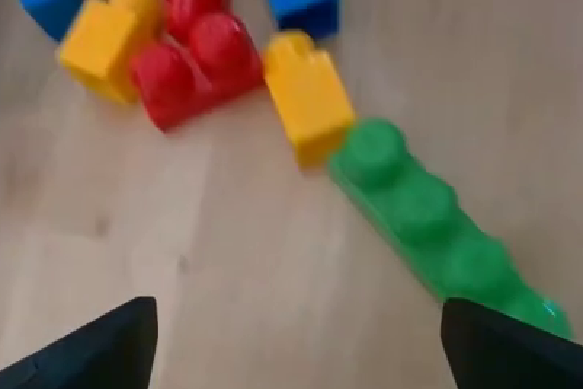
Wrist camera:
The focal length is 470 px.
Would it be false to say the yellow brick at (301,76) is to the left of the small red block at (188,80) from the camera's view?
Yes
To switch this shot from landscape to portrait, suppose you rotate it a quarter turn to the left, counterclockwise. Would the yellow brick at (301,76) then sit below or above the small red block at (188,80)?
Above
